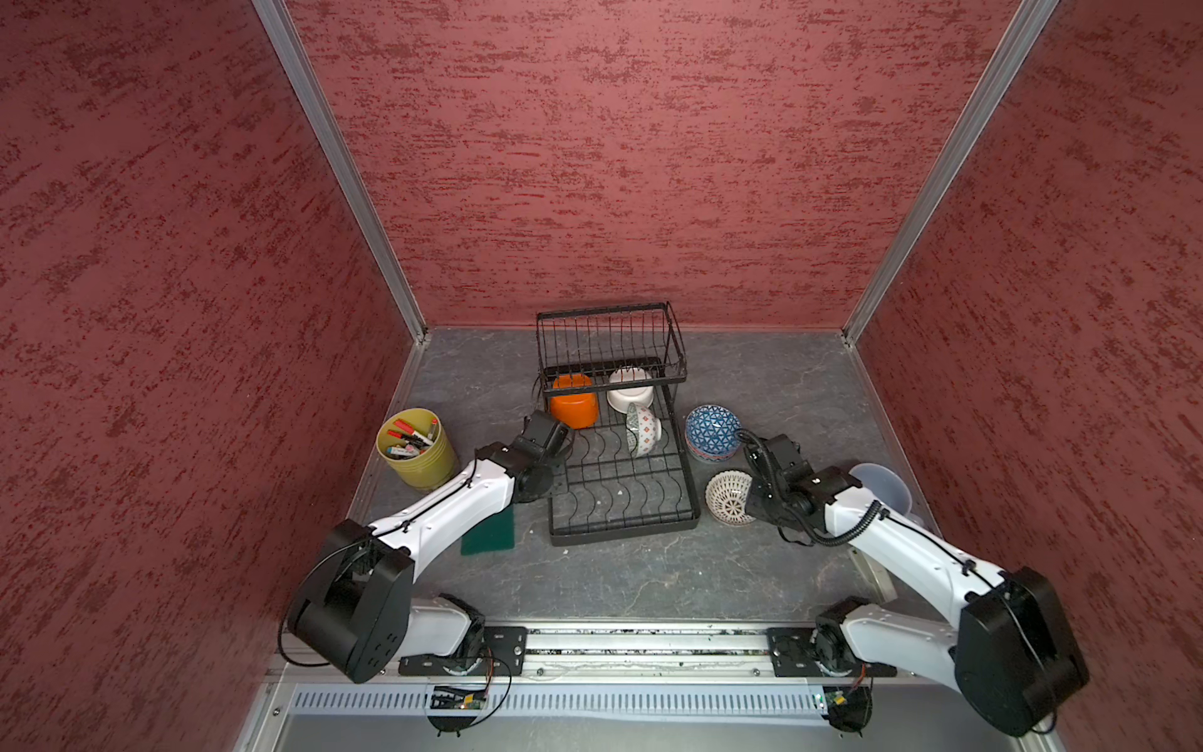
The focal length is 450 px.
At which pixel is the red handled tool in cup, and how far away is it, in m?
(412, 442), 0.906 m
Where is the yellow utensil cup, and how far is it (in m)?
(414, 440), 0.902 m
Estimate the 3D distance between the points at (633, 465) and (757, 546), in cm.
28.5
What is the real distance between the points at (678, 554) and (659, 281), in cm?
63.6
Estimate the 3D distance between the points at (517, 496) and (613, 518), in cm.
32.8
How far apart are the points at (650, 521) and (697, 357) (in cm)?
47.1
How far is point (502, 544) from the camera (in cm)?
86.2
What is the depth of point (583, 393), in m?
0.800
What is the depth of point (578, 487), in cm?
94.4
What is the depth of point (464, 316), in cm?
124.7
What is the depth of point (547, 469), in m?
0.789
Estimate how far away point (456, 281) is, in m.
1.151
